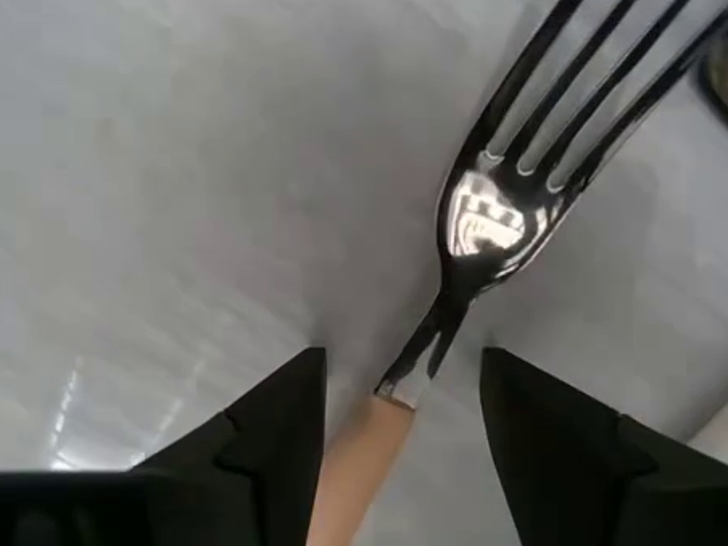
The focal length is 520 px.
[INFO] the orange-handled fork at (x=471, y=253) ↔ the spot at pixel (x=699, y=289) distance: 5 cm
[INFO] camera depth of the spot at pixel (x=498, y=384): 10 cm
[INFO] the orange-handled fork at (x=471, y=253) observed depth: 10 cm
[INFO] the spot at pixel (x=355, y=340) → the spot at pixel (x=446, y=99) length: 5 cm
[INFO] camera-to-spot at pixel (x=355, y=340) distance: 11 cm
